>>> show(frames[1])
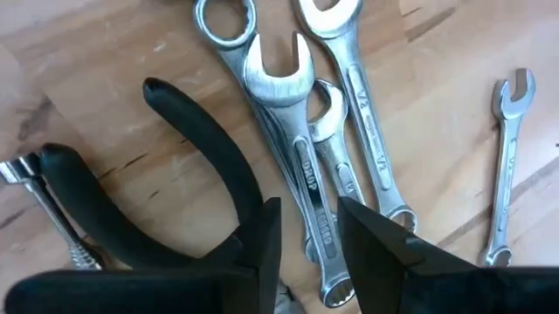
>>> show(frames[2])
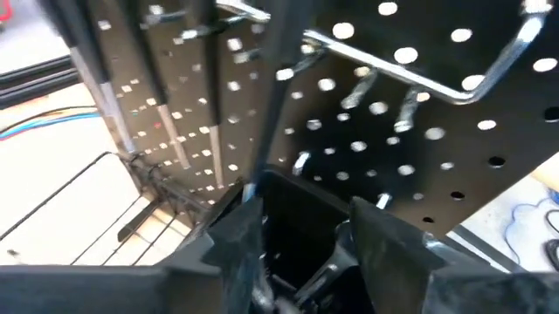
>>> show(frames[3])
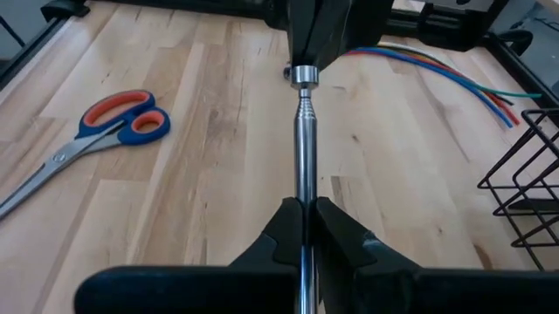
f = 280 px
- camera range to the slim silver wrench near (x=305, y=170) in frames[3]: 10.1 centimeters
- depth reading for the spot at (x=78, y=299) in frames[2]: 3.6 centimeters
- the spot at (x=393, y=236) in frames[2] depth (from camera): 7.4 centimeters
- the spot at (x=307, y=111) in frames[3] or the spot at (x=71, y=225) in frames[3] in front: The spot at (x=307, y=111) in frames[3]
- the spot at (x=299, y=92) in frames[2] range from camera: 12.8 centimeters
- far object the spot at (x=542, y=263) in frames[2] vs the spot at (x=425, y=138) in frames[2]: The spot at (x=542, y=263) in frames[2]
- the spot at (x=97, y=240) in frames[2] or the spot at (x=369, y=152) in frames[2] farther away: The spot at (x=97, y=240) in frames[2]
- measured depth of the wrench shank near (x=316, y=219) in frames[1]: 12.1 centimeters
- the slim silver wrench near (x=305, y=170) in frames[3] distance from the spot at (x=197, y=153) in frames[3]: 21.5 centimeters
